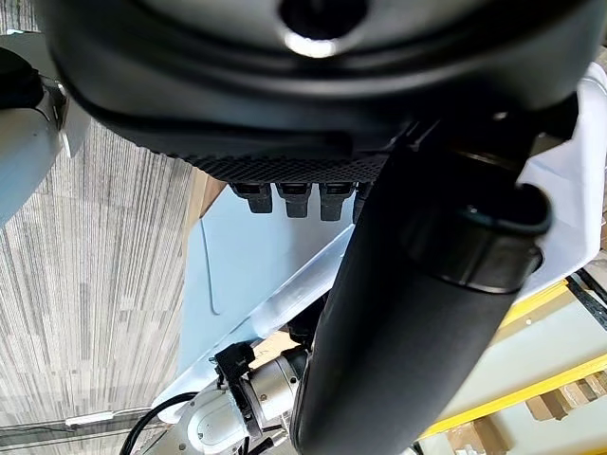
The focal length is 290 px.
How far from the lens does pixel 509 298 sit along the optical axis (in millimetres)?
50

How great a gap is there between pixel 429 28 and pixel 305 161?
0.118 feet

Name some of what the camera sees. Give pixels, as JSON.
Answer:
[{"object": "box wall", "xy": [248, 257]}]

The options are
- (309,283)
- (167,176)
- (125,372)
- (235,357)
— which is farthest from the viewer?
(125,372)

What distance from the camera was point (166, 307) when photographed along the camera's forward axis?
0.953m

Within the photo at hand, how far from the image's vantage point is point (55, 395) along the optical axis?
3.812 feet

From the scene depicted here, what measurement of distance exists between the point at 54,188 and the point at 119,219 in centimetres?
13.0

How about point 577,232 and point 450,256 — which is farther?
point 577,232

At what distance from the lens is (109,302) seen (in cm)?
85.9

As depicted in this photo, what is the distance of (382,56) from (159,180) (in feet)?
2.269

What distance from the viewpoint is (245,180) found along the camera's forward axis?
0.309ft

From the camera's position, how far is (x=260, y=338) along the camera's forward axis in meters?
0.264

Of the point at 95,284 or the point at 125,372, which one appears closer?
the point at 95,284

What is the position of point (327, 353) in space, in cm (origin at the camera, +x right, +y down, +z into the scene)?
(0.2, 2.8, 6.9)

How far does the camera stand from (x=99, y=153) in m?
0.550

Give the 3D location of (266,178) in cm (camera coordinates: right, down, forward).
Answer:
(-1.6, -1.9, 8.9)

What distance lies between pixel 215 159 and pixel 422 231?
0.050m

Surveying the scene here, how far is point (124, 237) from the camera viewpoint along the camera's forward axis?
70.6 centimetres
